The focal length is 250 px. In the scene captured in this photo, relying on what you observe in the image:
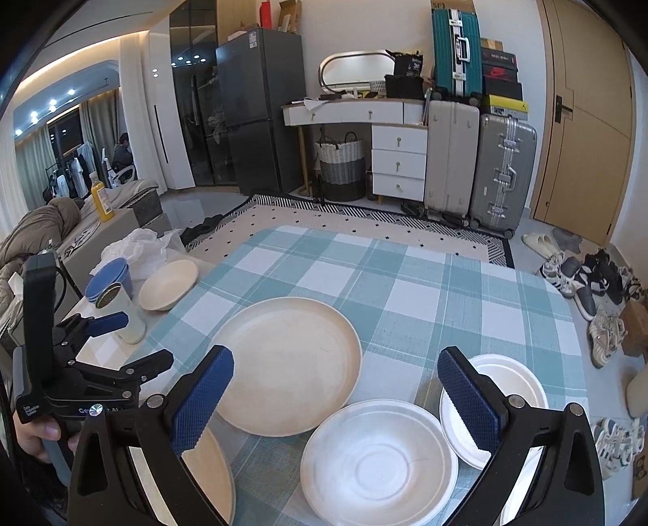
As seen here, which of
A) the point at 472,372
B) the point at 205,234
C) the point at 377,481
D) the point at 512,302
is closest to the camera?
the point at 472,372

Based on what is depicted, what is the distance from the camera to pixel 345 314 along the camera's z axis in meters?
0.38

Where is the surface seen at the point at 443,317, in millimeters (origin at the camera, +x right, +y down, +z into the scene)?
(168, 59, 362)

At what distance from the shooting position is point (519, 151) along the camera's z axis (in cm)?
105.9

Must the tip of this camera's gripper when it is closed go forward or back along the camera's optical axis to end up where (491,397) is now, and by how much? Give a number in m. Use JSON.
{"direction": "back", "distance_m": 0.064}

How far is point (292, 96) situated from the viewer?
172.3 centimetres

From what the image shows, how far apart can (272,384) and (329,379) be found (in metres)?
0.08

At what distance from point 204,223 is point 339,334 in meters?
1.85

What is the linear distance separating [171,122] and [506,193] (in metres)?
3.64

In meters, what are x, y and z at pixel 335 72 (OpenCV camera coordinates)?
(-0.012, -1.790, 1.588)

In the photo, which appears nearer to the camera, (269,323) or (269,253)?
(269,323)

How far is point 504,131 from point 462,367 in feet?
5.39

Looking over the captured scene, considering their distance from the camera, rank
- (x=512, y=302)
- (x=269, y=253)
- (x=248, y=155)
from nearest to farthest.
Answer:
(x=512, y=302) → (x=269, y=253) → (x=248, y=155)

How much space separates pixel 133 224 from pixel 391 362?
1384 mm

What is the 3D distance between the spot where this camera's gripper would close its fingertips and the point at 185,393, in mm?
81

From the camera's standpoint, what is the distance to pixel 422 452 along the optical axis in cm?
20.0

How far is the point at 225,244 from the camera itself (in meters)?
1.59

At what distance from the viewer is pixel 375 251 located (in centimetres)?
50.8

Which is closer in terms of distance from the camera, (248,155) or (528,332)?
(528,332)

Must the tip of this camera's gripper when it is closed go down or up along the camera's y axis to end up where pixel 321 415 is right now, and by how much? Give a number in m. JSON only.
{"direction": "down", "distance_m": 0.120}

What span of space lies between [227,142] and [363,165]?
1.49 meters

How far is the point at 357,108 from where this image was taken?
139.5 cm

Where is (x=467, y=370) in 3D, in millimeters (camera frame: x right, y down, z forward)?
(51, 35, 83)

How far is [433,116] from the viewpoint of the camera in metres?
1.22

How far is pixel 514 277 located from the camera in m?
0.41

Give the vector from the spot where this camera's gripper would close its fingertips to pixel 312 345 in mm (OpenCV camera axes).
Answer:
(-35, 56, 212)

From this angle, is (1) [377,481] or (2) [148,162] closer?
(1) [377,481]
